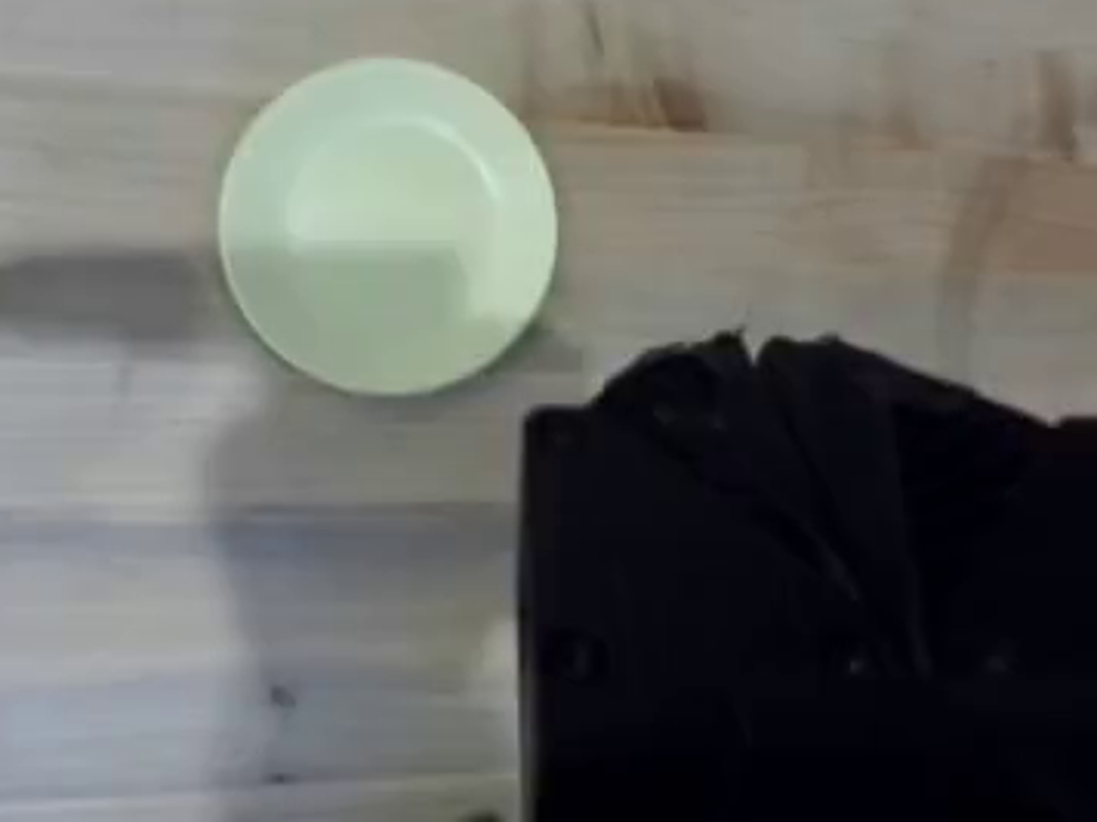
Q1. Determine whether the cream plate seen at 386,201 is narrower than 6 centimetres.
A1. no

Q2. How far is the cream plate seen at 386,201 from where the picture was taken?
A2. 38.6 centimetres

